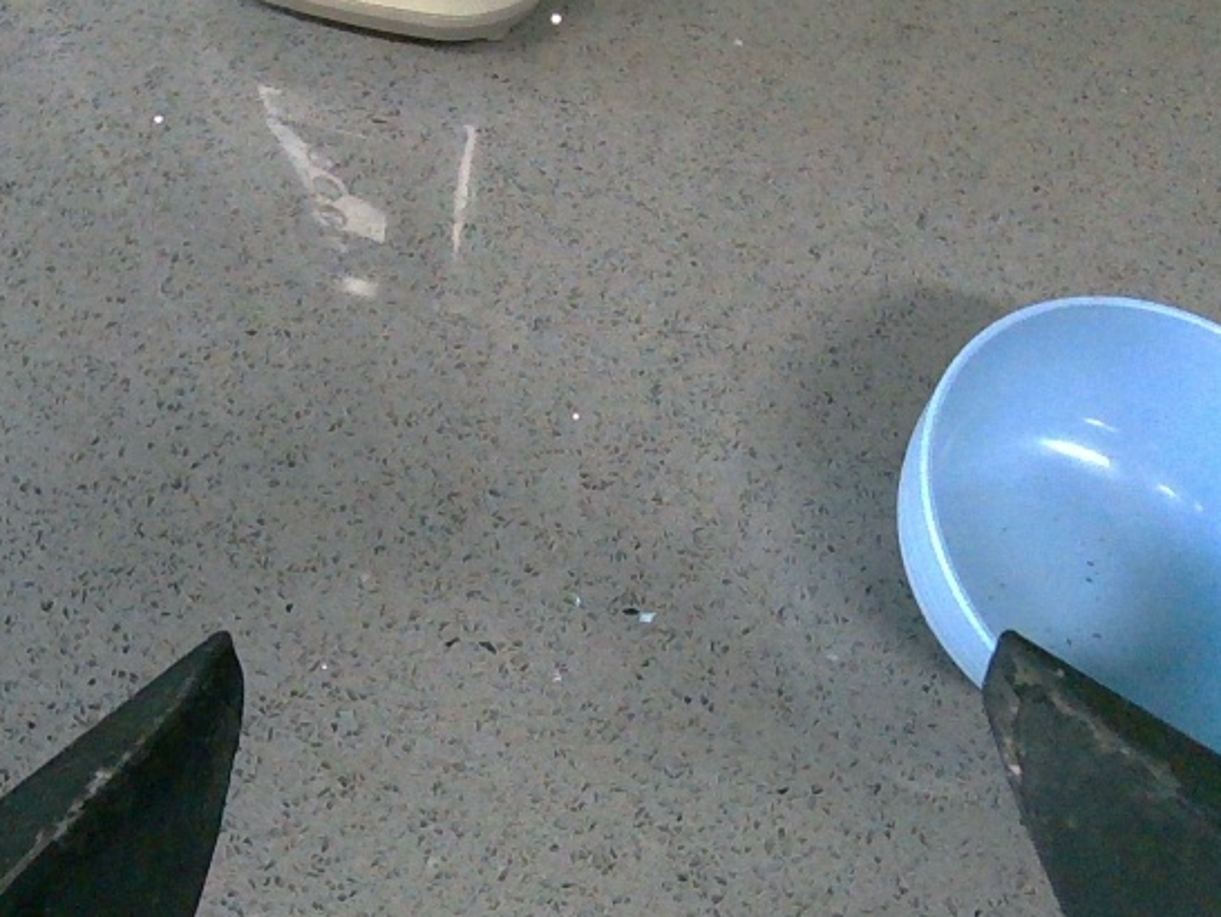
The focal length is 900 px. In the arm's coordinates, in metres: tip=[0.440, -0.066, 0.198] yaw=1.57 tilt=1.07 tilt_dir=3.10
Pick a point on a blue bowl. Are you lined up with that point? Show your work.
Blue bowl: pixel (1067, 506)
Going straight down, the gripper lands at: (494, 862)
Error right in the picture ≈ 0.179 m
Error up in the picture ≈ 0.107 m
Picture right, in the arm's axes = (cos(yaw), sin(yaw)) = (cos(1.57), sin(1.57)) = (0.001, 1.000)
Picture up, in the arm's axes = (-sin(yaw), cos(yaw)) = (-1.000, 0.001)
Move = error right × picture right + error up × picture up = 0.179 × (0.001, 1.000) + 0.107 × (-1.000, 0.001) = (-0.107, 0.179) m
Target = tip + move = (0.440, -0.066) + (-0.107, 0.179) = (0.333, 0.113) m
Distance to move = √((-0.107)² + 0.179²) = 0.209 m
Lined up (within 0.02 m)? 0.209 ≥ 0.02, so no
